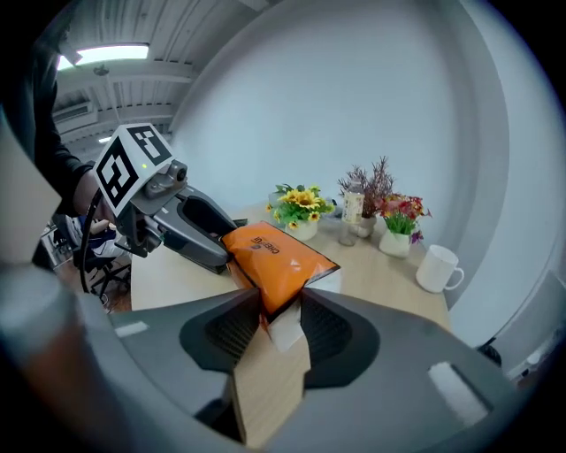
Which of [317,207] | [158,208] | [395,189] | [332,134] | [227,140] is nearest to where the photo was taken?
[158,208]

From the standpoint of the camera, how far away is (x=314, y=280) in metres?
0.107

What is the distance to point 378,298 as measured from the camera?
8.92 inches

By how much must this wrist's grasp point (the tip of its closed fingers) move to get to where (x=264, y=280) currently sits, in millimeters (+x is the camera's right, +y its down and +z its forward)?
(-8, -5, 0)

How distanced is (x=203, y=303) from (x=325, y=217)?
671mm

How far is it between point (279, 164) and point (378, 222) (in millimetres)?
820

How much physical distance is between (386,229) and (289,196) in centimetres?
34.7

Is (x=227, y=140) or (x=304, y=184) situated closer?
(x=304, y=184)

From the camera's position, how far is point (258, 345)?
168 mm

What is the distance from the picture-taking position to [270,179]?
3.701 feet

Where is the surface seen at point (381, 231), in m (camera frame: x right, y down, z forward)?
(0.430, 0.037, 0.499)

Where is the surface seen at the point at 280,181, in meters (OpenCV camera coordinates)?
(-0.014, -0.339, 1.068)

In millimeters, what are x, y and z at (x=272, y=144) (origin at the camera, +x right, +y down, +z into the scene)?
(-79, -641, 996)

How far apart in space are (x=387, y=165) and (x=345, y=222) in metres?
0.509

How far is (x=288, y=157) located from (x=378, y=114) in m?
0.651

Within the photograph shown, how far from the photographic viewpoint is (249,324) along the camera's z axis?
0.264 ft

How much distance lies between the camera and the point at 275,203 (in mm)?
457

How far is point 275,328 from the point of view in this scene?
10.1 centimetres

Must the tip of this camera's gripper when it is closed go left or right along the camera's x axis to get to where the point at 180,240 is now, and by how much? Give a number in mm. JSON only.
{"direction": "left", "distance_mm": 101}

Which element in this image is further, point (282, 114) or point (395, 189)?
point (282, 114)

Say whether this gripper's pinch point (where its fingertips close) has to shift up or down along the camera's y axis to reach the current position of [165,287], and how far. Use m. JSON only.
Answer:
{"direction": "down", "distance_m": 0.109}

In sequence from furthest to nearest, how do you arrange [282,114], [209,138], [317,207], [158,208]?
1. [209,138]
2. [282,114]
3. [317,207]
4. [158,208]

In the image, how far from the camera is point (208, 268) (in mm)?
316

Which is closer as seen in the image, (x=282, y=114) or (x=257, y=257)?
(x=257, y=257)

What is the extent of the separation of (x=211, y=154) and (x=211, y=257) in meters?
2.014

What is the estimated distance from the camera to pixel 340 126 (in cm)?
65.6

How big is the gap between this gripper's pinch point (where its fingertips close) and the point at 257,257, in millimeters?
30
